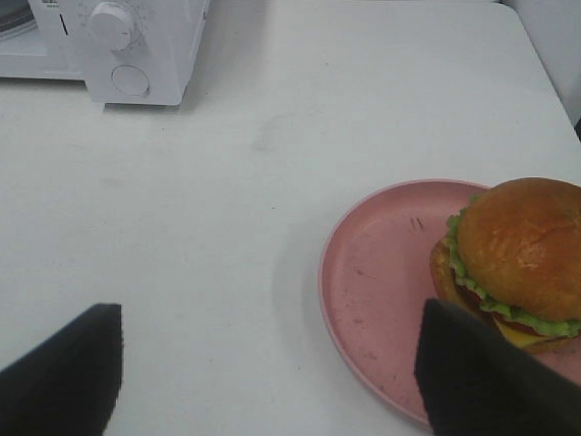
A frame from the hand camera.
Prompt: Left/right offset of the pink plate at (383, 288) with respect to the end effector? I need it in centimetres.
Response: right by 9.3

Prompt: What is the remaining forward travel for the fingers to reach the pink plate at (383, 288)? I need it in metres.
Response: 0.249

